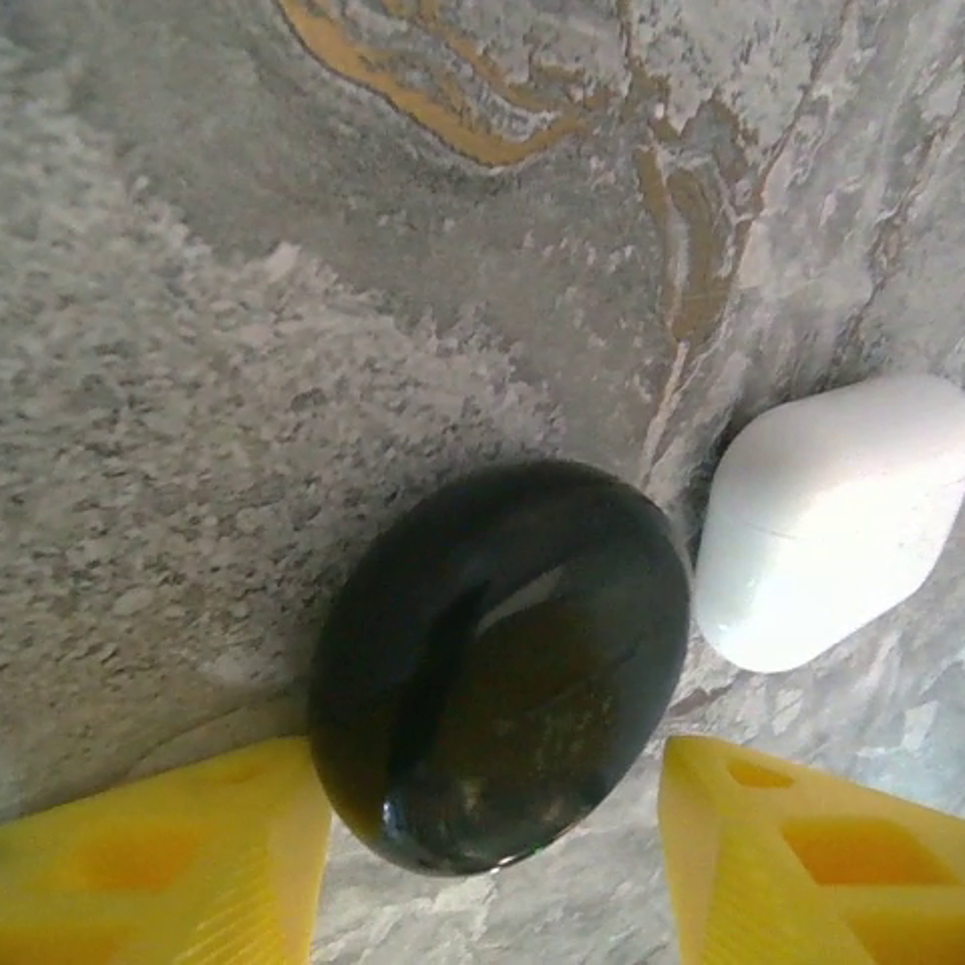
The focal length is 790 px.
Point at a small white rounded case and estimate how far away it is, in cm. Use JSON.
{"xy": [835, 503], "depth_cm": 10.9}
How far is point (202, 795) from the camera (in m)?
0.072
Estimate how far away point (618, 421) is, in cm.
10.4
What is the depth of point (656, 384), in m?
0.106
